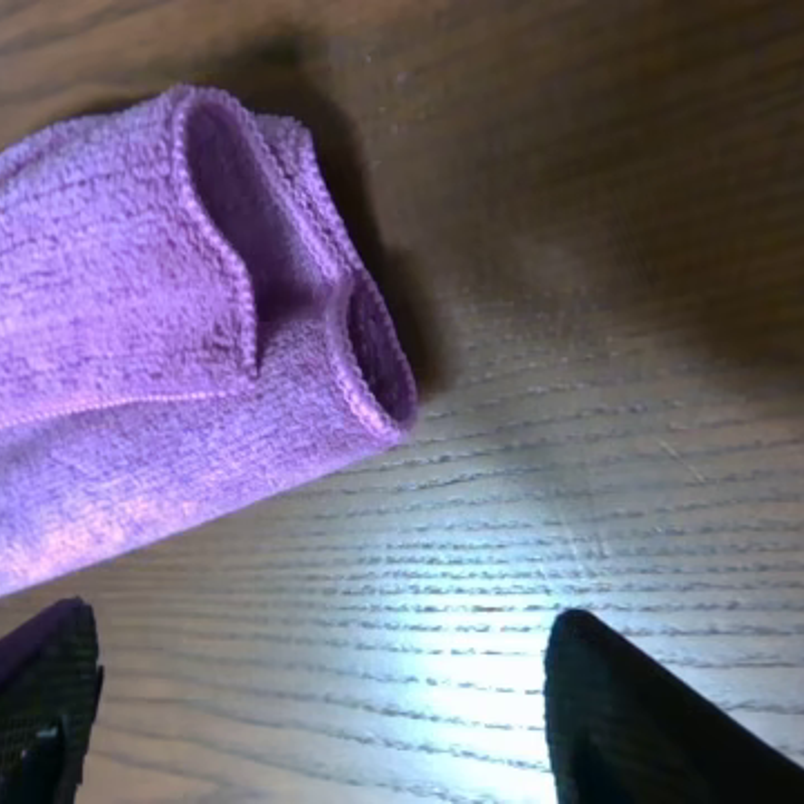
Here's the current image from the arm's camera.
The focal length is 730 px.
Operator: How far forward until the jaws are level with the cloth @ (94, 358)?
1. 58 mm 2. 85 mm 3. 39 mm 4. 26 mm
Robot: 2
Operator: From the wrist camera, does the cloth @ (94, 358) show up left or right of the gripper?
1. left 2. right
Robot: 1
